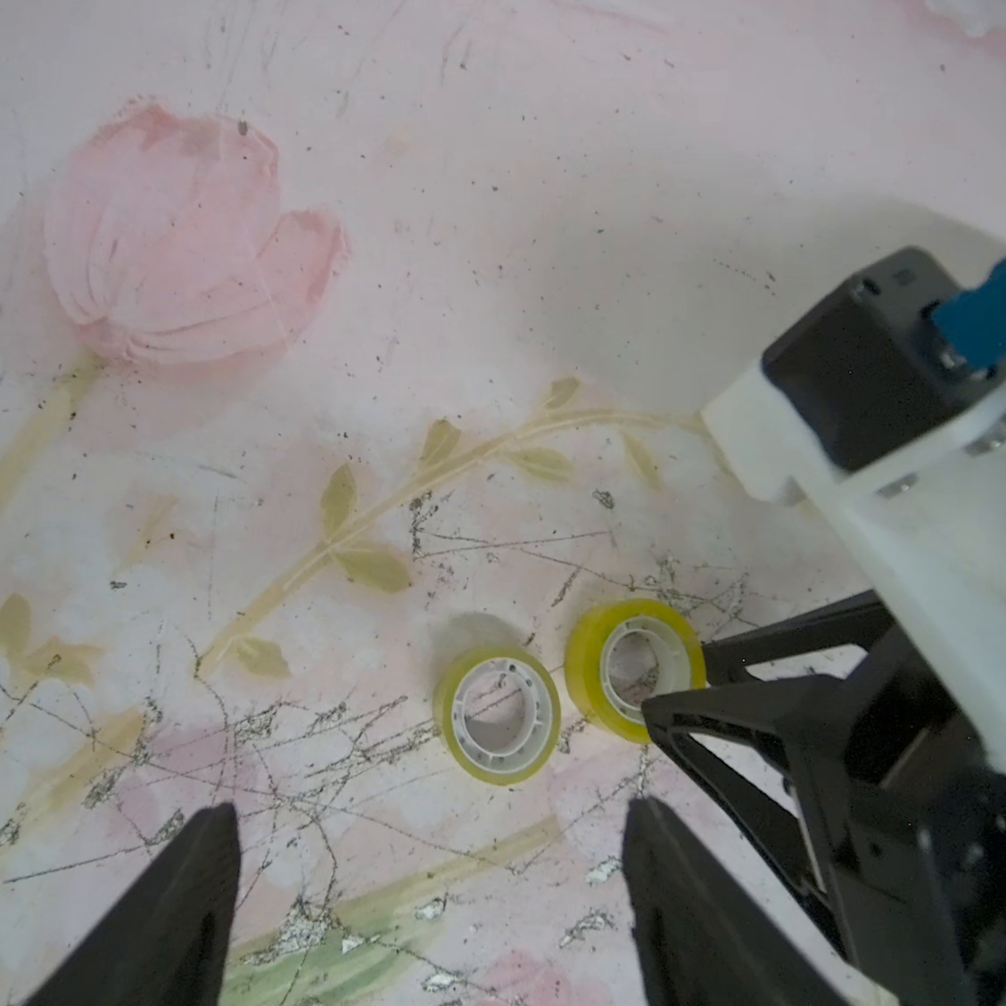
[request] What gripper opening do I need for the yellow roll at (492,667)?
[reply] 4.3 cm
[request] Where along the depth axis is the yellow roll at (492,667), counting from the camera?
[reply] 21.1 cm
